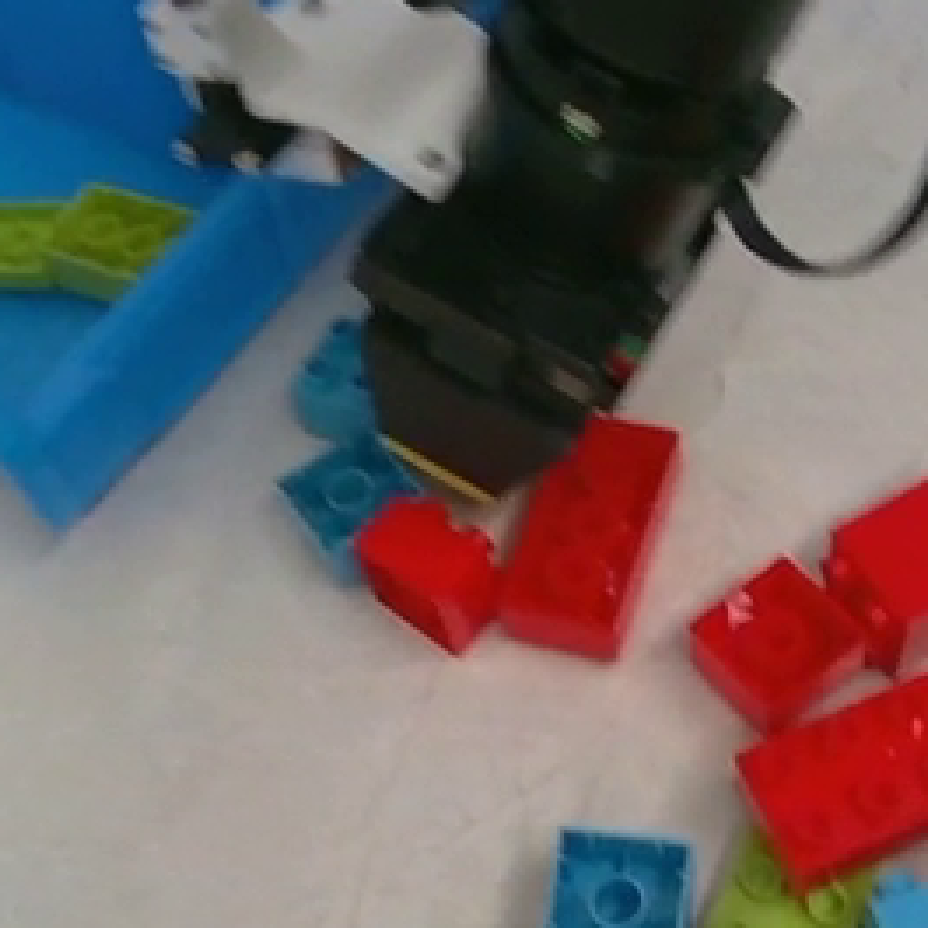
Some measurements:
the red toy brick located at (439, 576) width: 4 cm
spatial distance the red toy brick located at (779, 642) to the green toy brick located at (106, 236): 26 cm
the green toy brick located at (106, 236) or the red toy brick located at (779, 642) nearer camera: the red toy brick
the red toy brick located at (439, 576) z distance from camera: 35 cm
